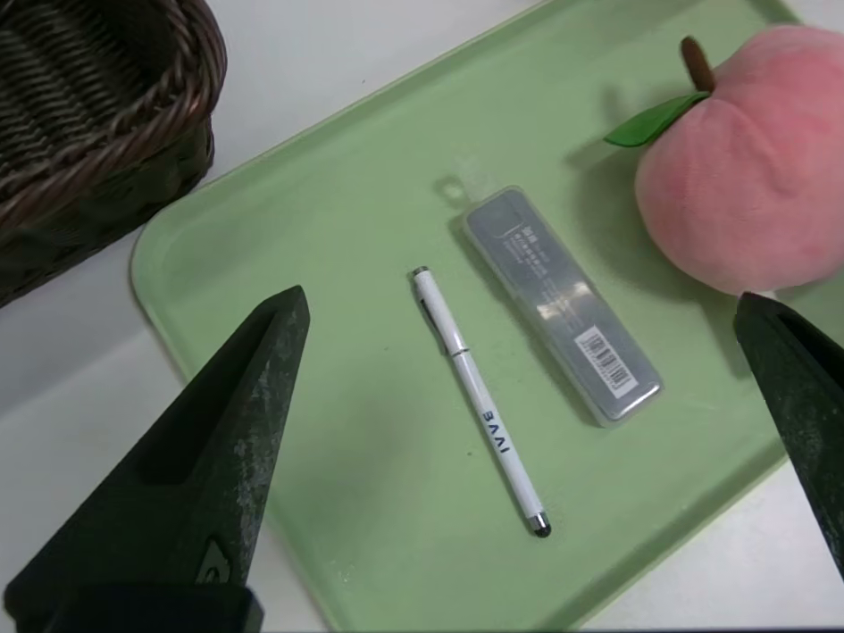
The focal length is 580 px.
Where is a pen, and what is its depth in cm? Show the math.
Pixel: (480, 403)
Endpoints: (416, 269), (545, 535)
Size in pixels = sqrt((545 - 416)**2 + (535 - 269)**2) = 296 px
Physical size ~ 13.8 cm
Depth = focal length * physical size / size in pixels = 580 * 13.8 / 296 = 27.0 cm
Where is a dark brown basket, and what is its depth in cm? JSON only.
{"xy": [41, 133], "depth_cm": 29.2}
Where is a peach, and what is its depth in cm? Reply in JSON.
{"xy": [765, 160], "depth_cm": 22.5}
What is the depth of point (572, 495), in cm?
26.8
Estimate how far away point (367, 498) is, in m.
0.26
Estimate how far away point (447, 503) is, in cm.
26.5
